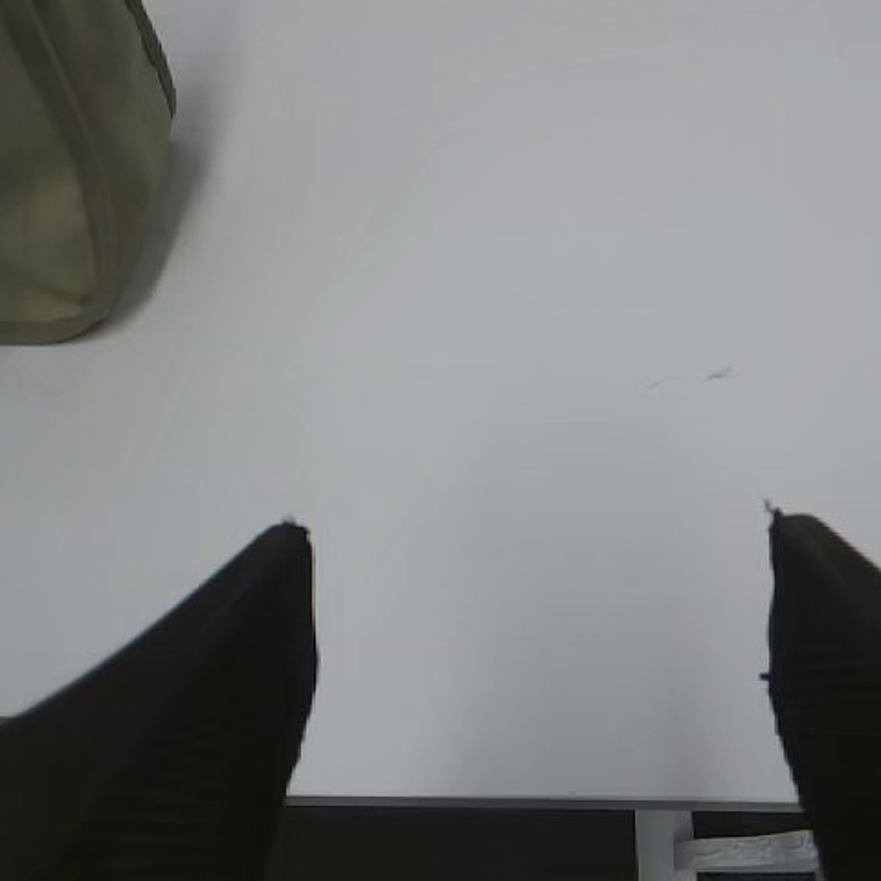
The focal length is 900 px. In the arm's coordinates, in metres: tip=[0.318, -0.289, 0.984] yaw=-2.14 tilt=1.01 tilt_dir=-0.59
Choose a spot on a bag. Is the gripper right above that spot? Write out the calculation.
Bag: at (46, 166)
Going straight down, the gripper lands at: (522, 846)
Error right in the image ≈ -0.202 m
Error up in the image ≈ 0.258 m
Image right, in the arm's axes = (cos(yaw), sin(yaw)) = (cos(-2.14), sin(-2.14)) = (-0.539, -0.842)
Image up, in the arm's axes = (-sin(yaw), cos(yaw)) = (0.842, -0.539)
Move = error right × image right + error up × image up = -0.202 × (-0.539, -0.842) + 0.258 × (0.842, -0.539) = (0.326, 0.031) m
Target = tip + move = (0.318, -0.289) + (0.326, 0.031) = (0.644, -0.258) m
Distance to move = √(0.326² + 0.031²) = 0.327 m
Lined up (within 0.02 m)? 0.327 ≥ 0.02, so no
